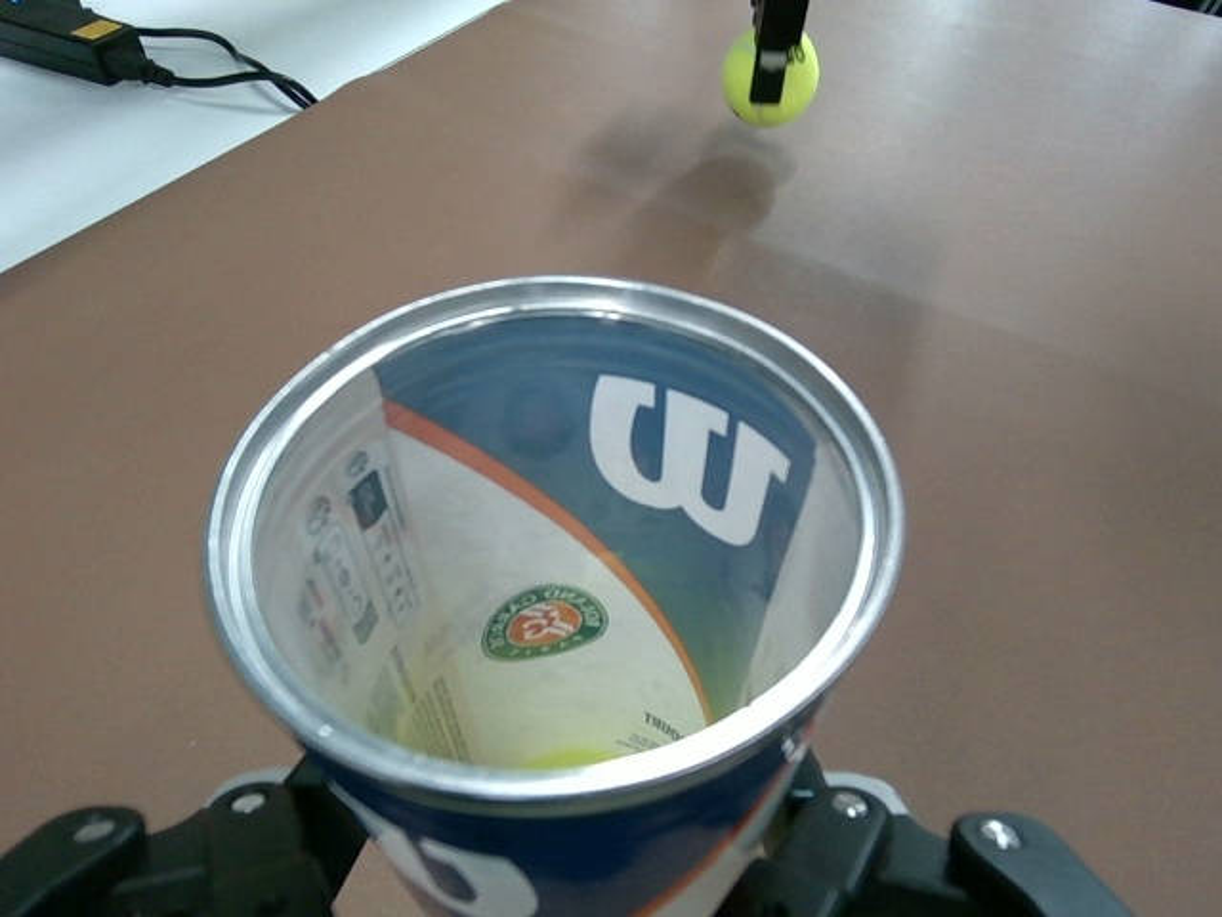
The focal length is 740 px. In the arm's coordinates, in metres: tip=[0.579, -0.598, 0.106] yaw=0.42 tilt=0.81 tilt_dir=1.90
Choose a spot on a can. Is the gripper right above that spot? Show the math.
Can: at (688, 459)
Where the gripper would land: (560, 864)
Gap right in the picture ~ 0.020 m
Gap up in the picture ~ 0.033 m
Picture right, in the arm's axes = (cos(yaw), sin(yaw)) = (cos(0.42), sin(0.42)) = (0.913, 0.408)
Picture up, in the arm's axes = (-sin(yaw), cos(yaw)) = (-0.408, 0.913)
Move = gap right * picture right + gap up * picture up = 0.020 * (0.913, 0.408) + 0.033 * (-0.408, 0.913) = (0.005, 0.038) m
Goal = tip + move = (0.579, -0.598) + (0.005, 0.038) = (0.584, -0.560) m
Length of the move = sqrt(0.005**2 + 0.038**2) = 0.038 m
Lined up (within 0.02 m)? 0.038 >= 0.02, so no
